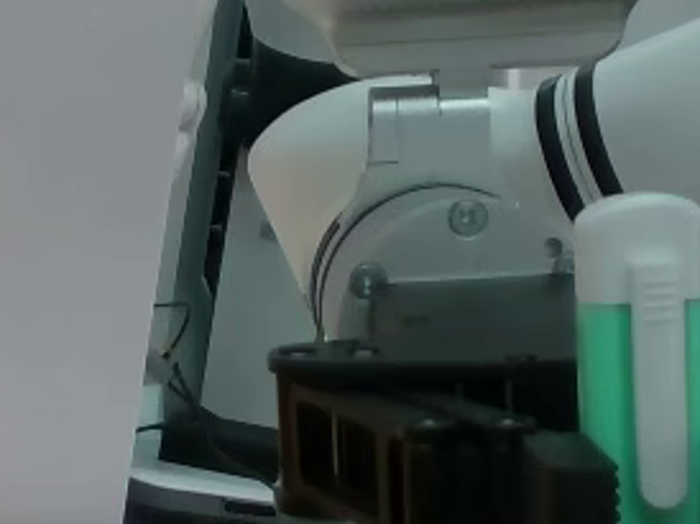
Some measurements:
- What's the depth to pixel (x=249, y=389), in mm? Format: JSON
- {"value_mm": 2582}
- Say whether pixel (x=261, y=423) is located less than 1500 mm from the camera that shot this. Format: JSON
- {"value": false}
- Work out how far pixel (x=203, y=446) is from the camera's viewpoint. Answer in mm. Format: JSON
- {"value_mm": 2569}
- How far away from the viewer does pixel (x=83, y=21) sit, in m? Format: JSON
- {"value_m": 0.691}
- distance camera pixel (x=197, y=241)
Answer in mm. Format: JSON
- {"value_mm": 2549}
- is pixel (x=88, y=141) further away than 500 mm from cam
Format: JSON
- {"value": true}
